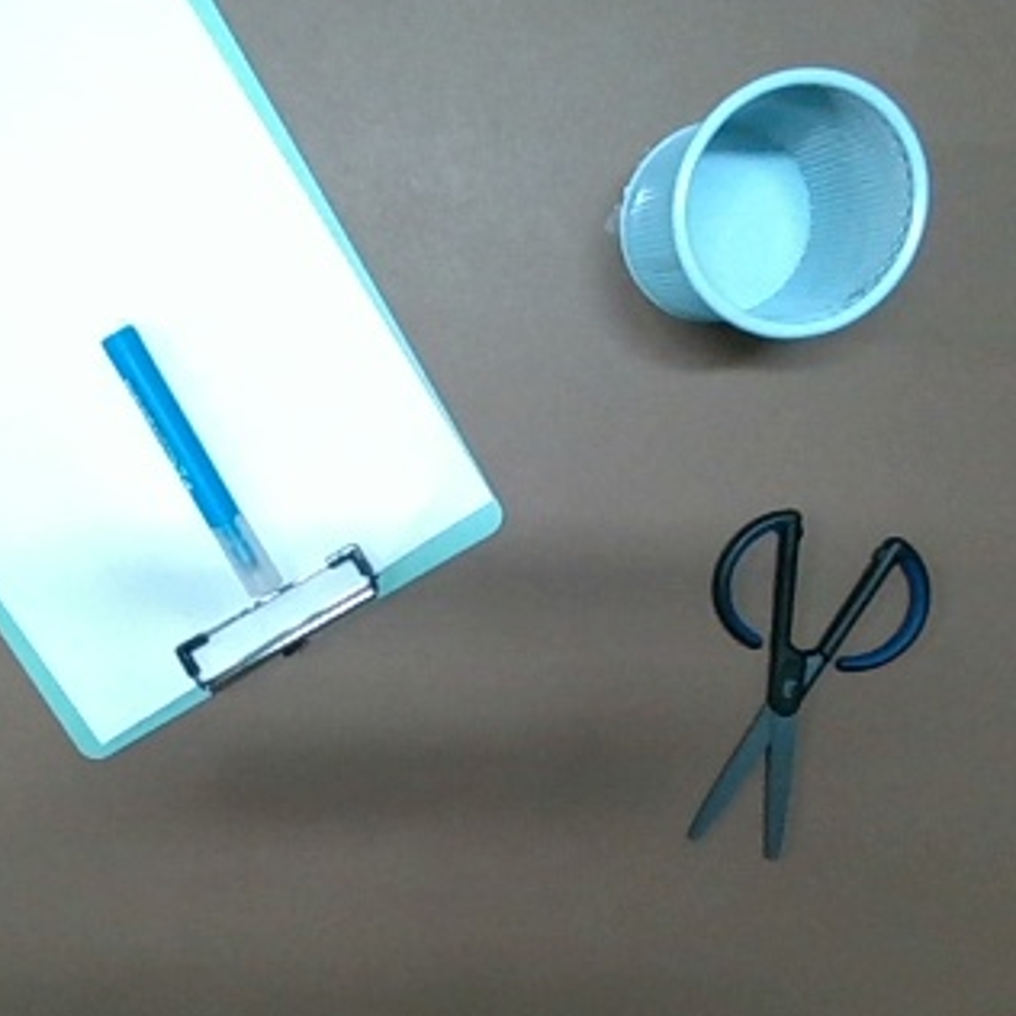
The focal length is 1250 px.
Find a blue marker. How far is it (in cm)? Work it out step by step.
Pixel: (136, 368)
Edge pixels: (115, 332), (269, 592)
Size in the image = √((269 - 115)² + (592 - 332)²) = 302 px
True size ≈ 12.9 cm
Depth = focal length · true size / size in the image = 1250 · 12.9 / 302 = 53.4 cm
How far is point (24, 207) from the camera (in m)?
0.52
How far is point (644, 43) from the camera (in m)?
0.51
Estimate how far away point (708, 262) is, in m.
0.52
